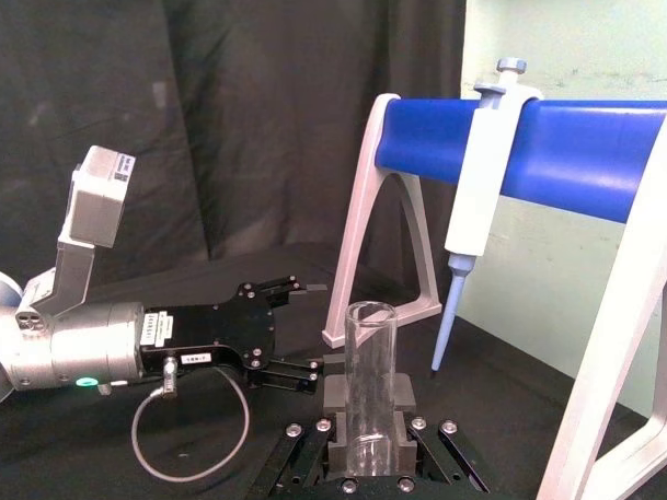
the spot at column 493, row 115 z-depth = 292 mm
sensor-to-spot at column 184, row 184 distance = 701 mm
depth reading for the spot at column 342, row 268 = 487 mm
the spot at column 12, row 162 depth value = 586 mm
Euclidean distance the spot at column 96, row 42 to the spot at column 12, row 162 = 201 mm
the spot at column 308, row 334 to the spot at column 198, row 451 depth separation = 176 mm
the spot at column 96, row 42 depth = 579 mm
